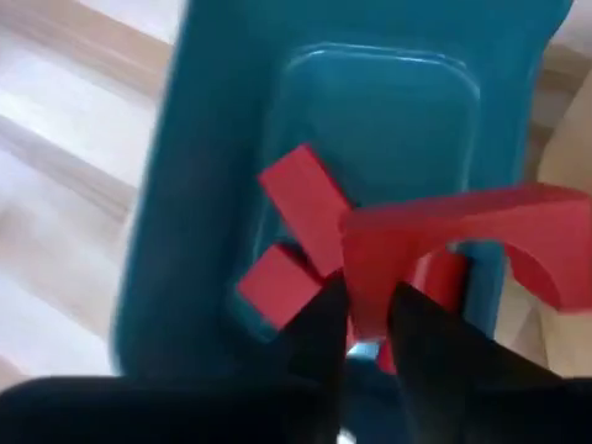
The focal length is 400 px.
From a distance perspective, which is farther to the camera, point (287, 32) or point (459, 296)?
point (287, 32)

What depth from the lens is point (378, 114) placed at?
22.1 cm

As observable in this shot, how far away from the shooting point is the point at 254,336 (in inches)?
8.70

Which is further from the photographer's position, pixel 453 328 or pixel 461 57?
pixel 461 57

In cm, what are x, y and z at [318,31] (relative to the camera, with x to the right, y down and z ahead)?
(1.3, -10.8, 22.6)

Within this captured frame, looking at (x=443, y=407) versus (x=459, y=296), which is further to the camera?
(x=459, y=296)

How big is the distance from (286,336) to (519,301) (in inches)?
6.72

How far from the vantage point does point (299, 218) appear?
0.205m

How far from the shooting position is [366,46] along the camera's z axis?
8.85 inches

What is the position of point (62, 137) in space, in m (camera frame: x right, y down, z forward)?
(-0.155, -0.056, 0.280)

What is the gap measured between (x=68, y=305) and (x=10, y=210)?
80 millimetres

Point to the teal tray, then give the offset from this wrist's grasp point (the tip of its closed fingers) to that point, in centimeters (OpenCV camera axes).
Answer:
(197, 185), offset (-6.5, -3.7, 8.3)

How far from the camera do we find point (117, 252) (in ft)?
0.846

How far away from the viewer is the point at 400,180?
21.3cm

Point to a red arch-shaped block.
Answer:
[493, 234]

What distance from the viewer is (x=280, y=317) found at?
0.664 feet

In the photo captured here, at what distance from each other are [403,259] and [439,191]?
0.408 ft

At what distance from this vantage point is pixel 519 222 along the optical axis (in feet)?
0.309

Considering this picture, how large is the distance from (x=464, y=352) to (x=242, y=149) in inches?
6.96
